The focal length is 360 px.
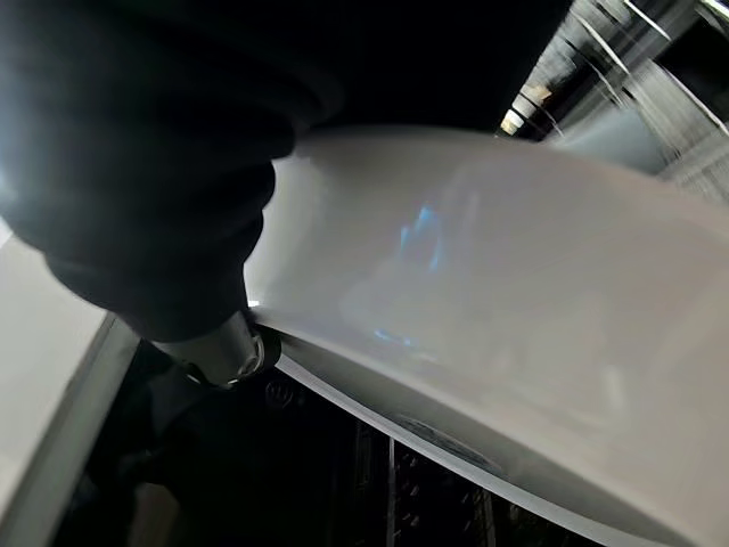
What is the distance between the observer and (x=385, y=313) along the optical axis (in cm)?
8.3

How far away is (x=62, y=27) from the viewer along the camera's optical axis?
3.9 cm

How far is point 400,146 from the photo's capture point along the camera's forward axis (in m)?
0.082

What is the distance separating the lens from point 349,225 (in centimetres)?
8.5

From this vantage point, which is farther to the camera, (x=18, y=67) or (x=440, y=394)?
(x=440, y=394)

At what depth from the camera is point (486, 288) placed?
7.4 centimetres

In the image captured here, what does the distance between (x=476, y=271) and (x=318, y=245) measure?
37 millimetres

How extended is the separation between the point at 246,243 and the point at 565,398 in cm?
6.6

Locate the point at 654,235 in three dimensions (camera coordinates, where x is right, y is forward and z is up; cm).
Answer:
(5.6, 6.6, 1.0)

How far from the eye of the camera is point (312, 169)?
84 mm

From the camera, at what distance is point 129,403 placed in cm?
13.0

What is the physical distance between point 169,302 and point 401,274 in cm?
4.8

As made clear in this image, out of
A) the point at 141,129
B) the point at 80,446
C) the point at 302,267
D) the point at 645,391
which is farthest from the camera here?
the point at 80,446

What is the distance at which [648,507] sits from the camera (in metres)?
0.065

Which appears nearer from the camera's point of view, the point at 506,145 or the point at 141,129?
the point at 141,129

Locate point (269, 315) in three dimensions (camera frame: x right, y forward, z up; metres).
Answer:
(-0.021, 0.096, -0.006)
